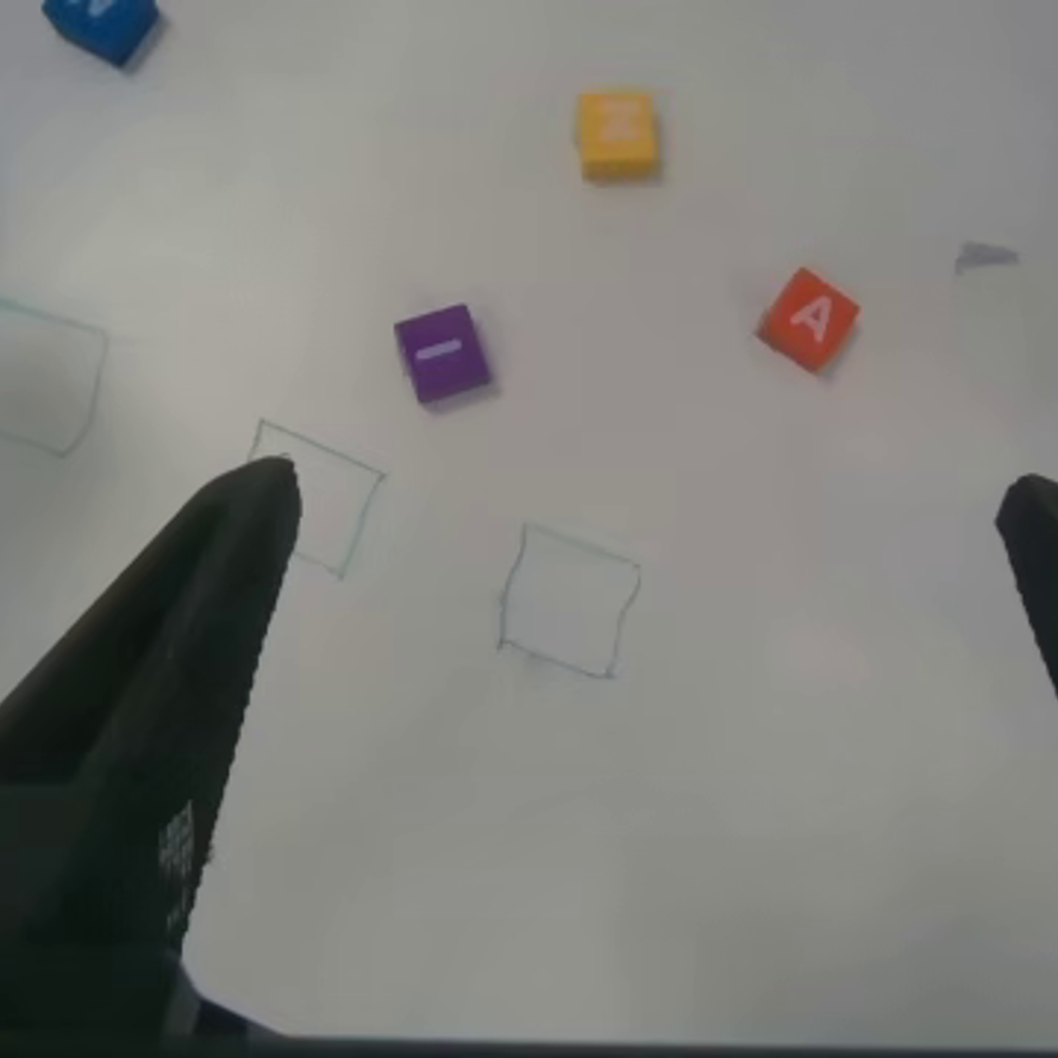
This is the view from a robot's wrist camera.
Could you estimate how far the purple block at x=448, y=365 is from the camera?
0.366 metres

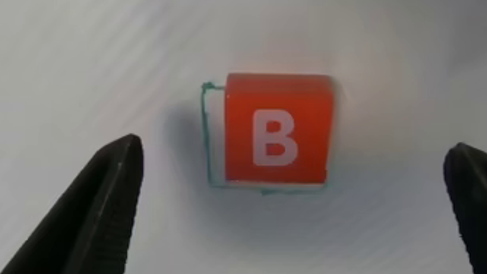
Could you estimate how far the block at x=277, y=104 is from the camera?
0.130 metres

